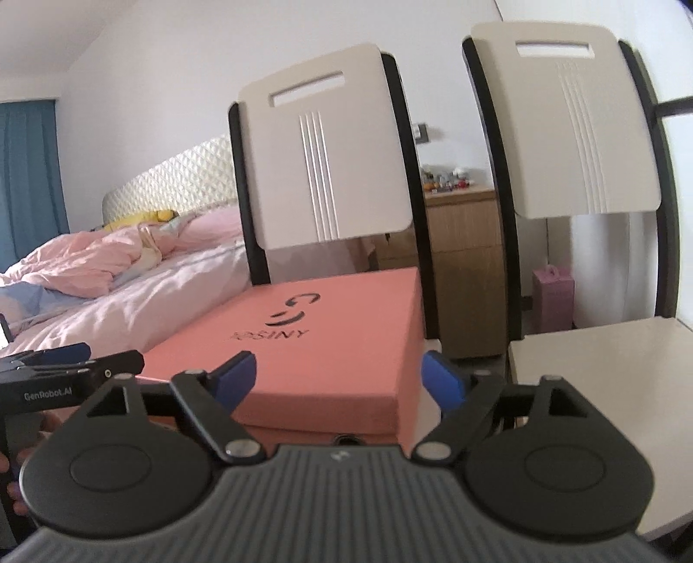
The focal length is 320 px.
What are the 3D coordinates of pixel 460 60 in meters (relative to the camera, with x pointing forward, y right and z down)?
(1.041, 0.517, -0.913)

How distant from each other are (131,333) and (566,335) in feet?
2.049

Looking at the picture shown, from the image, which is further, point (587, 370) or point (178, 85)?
point (178, 85)

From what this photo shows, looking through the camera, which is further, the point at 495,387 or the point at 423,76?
the point at 423,76

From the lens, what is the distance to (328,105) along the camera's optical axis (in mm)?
488

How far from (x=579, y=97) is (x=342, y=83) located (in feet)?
1.306

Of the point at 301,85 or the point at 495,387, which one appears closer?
the point at 495,387

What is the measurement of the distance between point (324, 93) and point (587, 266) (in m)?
0.878

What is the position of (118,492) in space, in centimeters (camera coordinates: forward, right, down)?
(3.6, -3.7, 3.6)

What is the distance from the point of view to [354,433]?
0.674 ft

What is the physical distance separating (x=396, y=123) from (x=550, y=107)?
0.250 meters

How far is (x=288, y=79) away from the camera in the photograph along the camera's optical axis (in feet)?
1.651

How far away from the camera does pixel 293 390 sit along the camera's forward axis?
0.707 feet

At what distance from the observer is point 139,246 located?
3.042 feet

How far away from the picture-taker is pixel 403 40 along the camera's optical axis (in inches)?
42.71

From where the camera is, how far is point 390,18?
3.492 ft

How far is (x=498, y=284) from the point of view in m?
0.896

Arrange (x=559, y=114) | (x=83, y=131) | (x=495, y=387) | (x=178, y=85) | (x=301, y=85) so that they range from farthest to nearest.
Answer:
(x=83, y=131)
(x=178, y=85)
(x=301, y=85)
(x=559, y=114)
(x=495, y=387)

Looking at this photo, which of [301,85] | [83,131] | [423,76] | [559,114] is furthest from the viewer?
[83,131]

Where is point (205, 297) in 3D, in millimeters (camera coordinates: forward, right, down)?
(502, -214, 29)

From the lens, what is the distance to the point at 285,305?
423 mm

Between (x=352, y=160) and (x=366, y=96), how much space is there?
111mm

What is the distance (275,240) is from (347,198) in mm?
155
